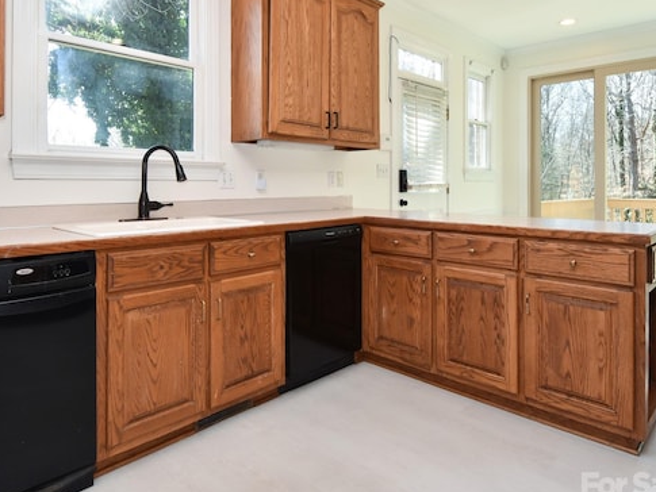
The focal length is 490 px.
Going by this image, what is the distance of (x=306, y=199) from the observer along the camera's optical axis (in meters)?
3.45

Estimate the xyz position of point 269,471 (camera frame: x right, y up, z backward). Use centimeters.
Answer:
(-23, -86, -188)

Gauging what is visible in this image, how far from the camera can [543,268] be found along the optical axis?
2261 mm

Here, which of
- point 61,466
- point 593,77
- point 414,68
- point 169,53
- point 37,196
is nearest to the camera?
point 61,466

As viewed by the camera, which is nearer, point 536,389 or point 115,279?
point 115,279

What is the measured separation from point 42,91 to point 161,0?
905 mm

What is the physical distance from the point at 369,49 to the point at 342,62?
12.4 inches

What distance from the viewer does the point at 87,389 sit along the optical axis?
1676 millimetres

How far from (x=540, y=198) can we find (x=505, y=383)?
13.2 feet

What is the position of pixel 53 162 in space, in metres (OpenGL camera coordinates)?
(-1.26, 0.38, -2.13)

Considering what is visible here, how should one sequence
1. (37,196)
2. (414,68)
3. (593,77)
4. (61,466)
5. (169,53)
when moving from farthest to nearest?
(593,77)
(414,68)
(169,53)
(37,196)
(61,466)

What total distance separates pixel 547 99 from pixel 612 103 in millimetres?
661

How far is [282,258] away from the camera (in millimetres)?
2404

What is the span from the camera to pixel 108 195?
7.71ft

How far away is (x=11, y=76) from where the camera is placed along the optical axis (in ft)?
6.54

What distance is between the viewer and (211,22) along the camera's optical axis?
2.75 m

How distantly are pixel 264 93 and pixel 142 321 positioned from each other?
1.49 m

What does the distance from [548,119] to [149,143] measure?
480cm

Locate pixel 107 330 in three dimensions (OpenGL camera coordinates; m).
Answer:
(-0.81, -0.31, -1.73)

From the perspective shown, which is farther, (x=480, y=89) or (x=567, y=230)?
(x=480, y=89)

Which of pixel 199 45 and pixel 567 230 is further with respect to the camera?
pixel 199 45

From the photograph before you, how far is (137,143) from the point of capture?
2494 millimetres

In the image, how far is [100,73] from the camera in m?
2.34
